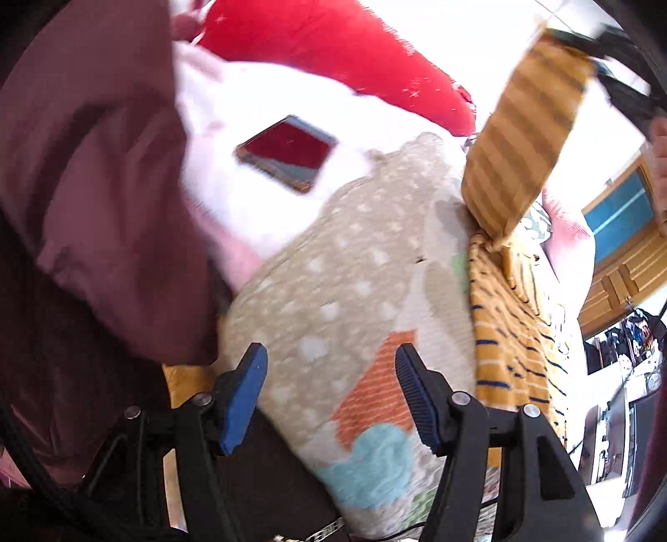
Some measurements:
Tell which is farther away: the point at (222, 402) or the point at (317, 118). point at (317, 118)
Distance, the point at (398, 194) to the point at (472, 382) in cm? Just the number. 23.3
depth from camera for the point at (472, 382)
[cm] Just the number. 20.6
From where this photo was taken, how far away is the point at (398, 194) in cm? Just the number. 30.0
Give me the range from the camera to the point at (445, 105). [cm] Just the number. 56.7
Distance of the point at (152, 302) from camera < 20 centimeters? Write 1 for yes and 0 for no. 1
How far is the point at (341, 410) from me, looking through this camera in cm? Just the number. 15.5
